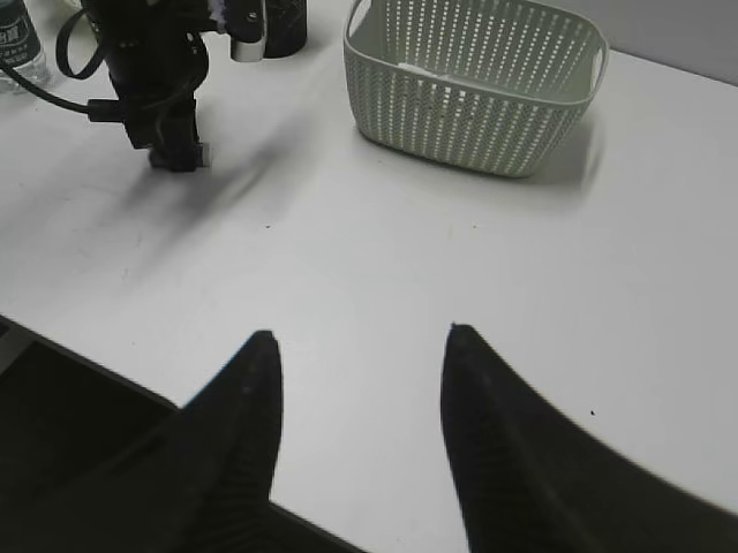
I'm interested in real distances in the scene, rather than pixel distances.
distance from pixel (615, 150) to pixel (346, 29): 26.8 centimetres
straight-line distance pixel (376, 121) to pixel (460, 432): 40.5 centimetres
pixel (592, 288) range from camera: 42.5 centimetres
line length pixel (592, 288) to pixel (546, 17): 25.3 centimetres
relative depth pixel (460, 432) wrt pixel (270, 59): -47.4 centimetres
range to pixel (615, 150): 52.7 centimetres
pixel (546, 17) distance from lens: 51.1 centimetres
